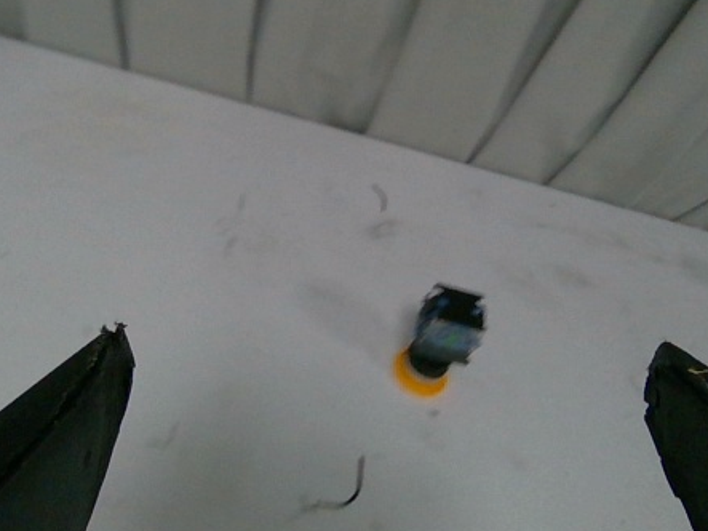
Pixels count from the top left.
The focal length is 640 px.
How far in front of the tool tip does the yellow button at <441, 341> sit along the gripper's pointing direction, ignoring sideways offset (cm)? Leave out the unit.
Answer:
21.7
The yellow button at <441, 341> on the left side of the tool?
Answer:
No.
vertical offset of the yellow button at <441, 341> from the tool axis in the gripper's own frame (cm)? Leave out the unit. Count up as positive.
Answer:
-19.8
